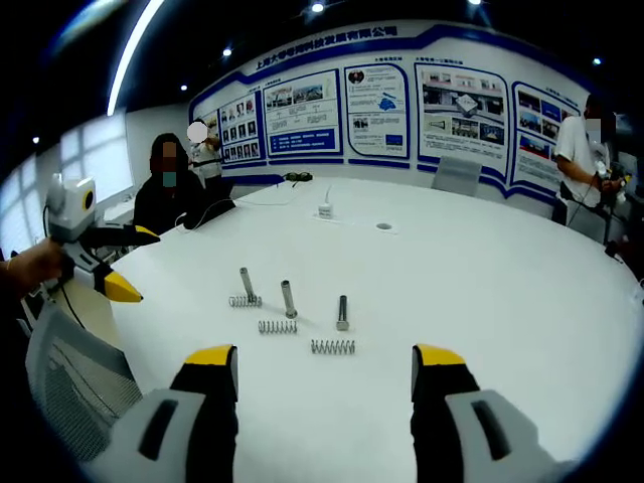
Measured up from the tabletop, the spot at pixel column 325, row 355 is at 0.000m.
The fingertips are 0.104m off the tabletop.
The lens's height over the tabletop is 0.220m.
